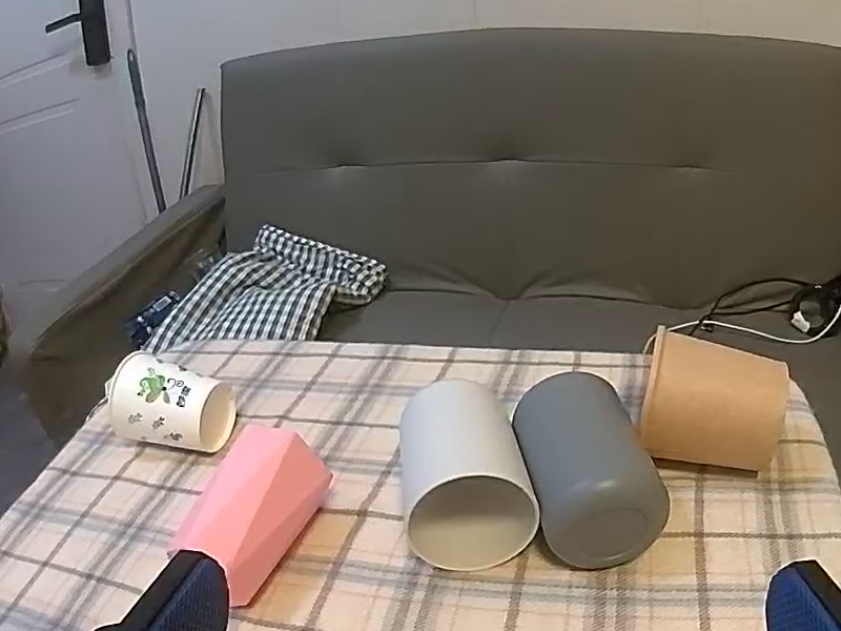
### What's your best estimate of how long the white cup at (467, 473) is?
About 114 millimeters.

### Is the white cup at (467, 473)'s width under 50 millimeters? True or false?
False.

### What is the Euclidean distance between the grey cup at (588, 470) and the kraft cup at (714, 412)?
About 97 millimeters.

